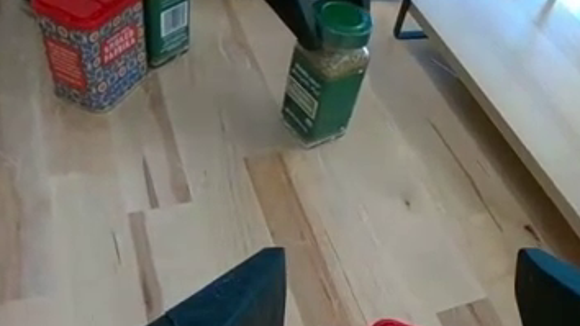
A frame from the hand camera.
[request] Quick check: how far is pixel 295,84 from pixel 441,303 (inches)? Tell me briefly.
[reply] Straight-line distance, pixel 295,84 to pixel 441,303: 7.4 in.
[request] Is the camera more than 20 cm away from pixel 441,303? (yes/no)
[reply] Yes
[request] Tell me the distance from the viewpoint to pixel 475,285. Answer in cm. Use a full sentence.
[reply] Pixel 475,285 is at a depth of 36.1 cm.
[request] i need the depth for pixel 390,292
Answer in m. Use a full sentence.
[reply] From the lens, pixel 390,292 is about 0.349 m away.
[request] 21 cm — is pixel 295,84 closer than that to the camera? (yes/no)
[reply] No
